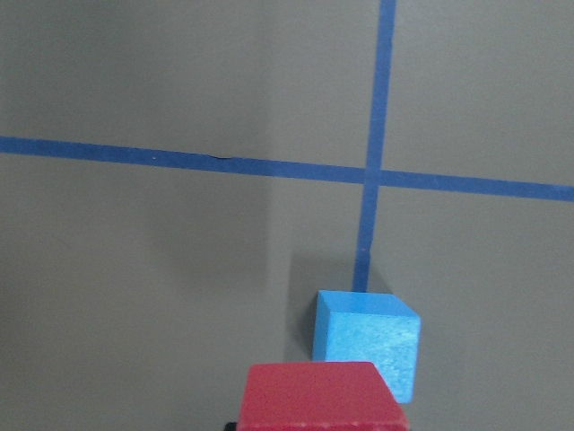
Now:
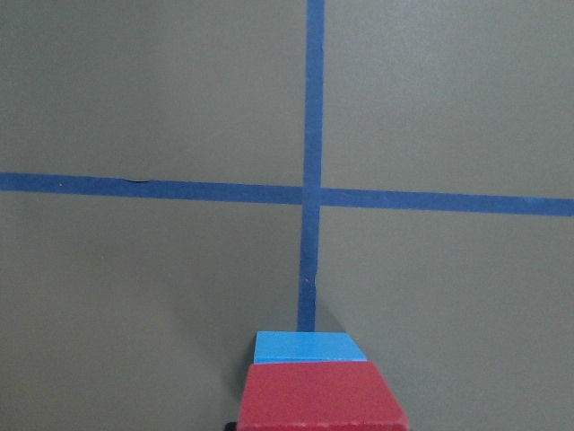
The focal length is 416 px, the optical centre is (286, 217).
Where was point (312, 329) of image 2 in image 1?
[365, 290]
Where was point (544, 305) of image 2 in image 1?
[560, 278]
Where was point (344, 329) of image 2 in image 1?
[392, 292]
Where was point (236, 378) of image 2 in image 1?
[300, 327]
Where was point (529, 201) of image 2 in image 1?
[557, 189]
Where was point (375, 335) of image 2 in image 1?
[417, 297]
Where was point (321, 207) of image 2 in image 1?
[379, 187]
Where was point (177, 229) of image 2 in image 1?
[254, 201]
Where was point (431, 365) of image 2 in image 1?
[462, 323]
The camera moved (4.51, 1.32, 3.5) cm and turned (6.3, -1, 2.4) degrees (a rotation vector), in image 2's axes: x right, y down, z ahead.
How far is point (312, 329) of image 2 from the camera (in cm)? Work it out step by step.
Same point in image 1: (365, 290)
Lens distortion: small
Without the rotation = (365, 290) rotated by (-6.3, 1, -2.4) degrees = (379, 335)
Parallax in x = 379 − 312 = 67 px
Pixels from centre = 379 − 286 = 93 px
Depth = (focal length × move right − pixels from centre × move ahead) / parallax = (416 × 4.51 − 93 × 3.5) / 67 = (1876.16 − 325.5) / 67 = 1550.66 / 67 = 23.1 cm
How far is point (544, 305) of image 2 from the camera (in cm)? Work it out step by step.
Same point in image 1: (560, 278)
Lens distortion: small
Without the rotation = (560, 278) rotated by (-6.3, 1, -2.4) degrees = (580, 314)
Parallax in x = 580 − 544 = 36 px
Pixels from centre = 580 − 286 = 294 px
Depth = (focal length × move right − pixels from centre × move ahead) / parallax = (416 × 4.51 − 294 × 3.5) / 36 = (1876.16 − 1029) / 36 = 847.16 / 36 = 23.5 cm
